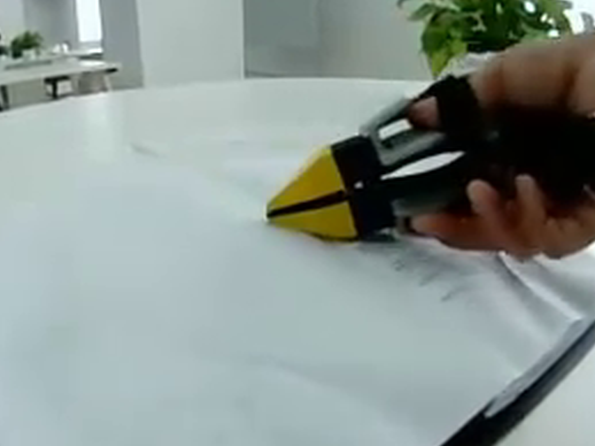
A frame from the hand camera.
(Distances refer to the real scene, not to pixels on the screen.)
How much distance lies between the spot at pixel <357, 440> and the spot at pixel <433, 95>, point to point? Answer: 16.7 cm.
Compare the spot at pixel <520, 283> with the spot at pixel <198, 58>: which one is closer to the camera? Answer: The spot at pixel <520, 283>.
From the camera's point of view, is the spot at pixel <495, 189> or the spot at pixel <366, 67> farther away? Answer: The spot at pixel <366, 67>.
The spot at pixel <433, 95> — depth? Answer: 23.3 cm.
How far does the spot at pixel <377, 224> lie from the point of view of this shot? Answer: 25.1 cm.
Depth of the spot at pixel <357, 440> from the viewer? Answer: 14.3 cm.
what's the real distance the spot at pixel <377, 224> to the spot at pixel <520, 283> Answer: 8.7 cm.
